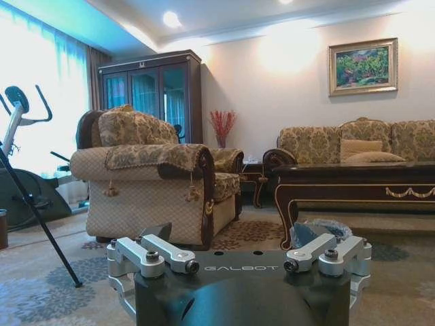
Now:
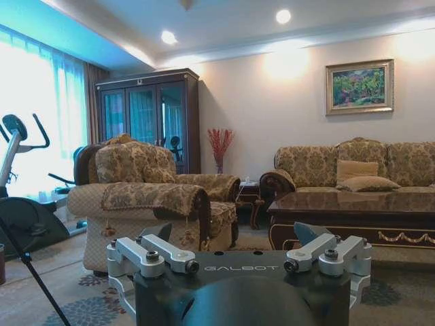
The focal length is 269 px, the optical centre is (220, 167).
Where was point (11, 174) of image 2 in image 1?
[13, 146]
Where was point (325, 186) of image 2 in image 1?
[328, 163]
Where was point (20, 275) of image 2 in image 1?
[23, 242]
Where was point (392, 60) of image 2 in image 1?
[396, 39]
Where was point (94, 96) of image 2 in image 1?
[96, 80]
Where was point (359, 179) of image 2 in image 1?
[364, 154]
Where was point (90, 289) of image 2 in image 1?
[93, 251]
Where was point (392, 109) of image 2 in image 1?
[396, 88]
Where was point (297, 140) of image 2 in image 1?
[300, 122]
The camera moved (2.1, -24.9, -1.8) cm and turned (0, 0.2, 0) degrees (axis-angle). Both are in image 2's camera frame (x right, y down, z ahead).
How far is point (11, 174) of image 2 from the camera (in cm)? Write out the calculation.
In image 1: (13, 146)
Lens distortion: small
Without the rotation = (13, 146) rotated by (0, -0.2, 0) degrees = (12, 146)
Parallax in y = 146 - 174 = -28 px
Pixels from centre = 146 - 167 = -21 px
Depth = (focal length * move down - pixels from centre * move ahead) / parallax = (269 * (-24.9) - (-21) * (-1.8)) / (-28) = (-6698.1 - 37.8) / (-28) = -6735.9 / (-28) = 240.6 cm
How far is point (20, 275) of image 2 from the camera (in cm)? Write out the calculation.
In image 1: (23, 242)
Lens distortion: small
Without the rotation = (23, 242) rotated by (0, -0.2, 0) degrees = (22, 242)
Parallax in y = 242 - 275 = -33 px
Pixels from centre = 242 - 167 = 75 px
Depth = (focal length * move down - pixels from centre * move ahead) / parallax = (269 * (-24.9) - 75 * (-1.8)) / (-33) = (-6698.1 - (-135)) / (-33) = -6563.1 / (-33) = 198.9 cm
